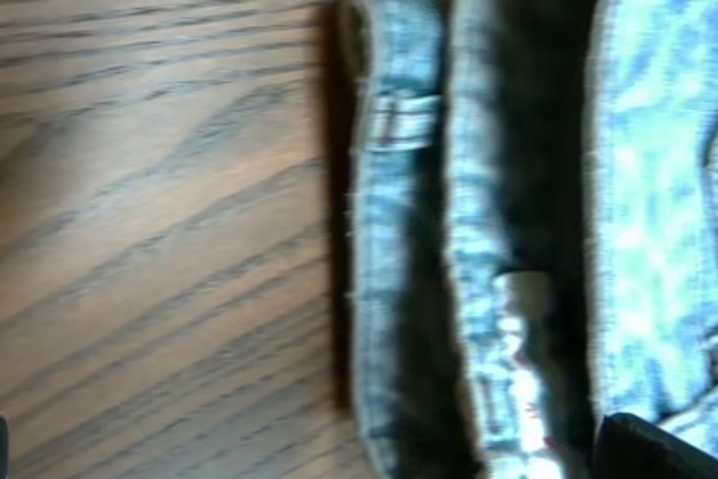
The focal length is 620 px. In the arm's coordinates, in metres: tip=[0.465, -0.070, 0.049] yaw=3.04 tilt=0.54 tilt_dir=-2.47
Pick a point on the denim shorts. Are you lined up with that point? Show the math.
Denim shorts: pixel (631, 148)
Where the gripper would land: (206, 339)
Offset right in the picture ≈ 0.071 m
Offset up in the picture ≈ 0.045 m
Picture right, in the arm's axes = (cos(yaw), sin(yaw)) = (cos(3.04), sin(3.04)) = (-0.995, 0.101)
Picture up, in the arm's axes = (-sin(yaw), cos(yaw)) = (-0.101, -0.995)
Move = offset right · picture right + offset up · picture up = 0.071 · (-0.995, 0.101) + 0.045 · (-0.101, -0.995) = (-0.075, -0.038) m
Target = tip + move = (0.465, -0.070) + (-0.075, -0.038) = (0.390, -0.108) m
Distance to move = √((-0.075)² + (-0.038)²) = 0.084 m
Lined up (within 0.02 m)? 0.084 ≥ 0.02, so no
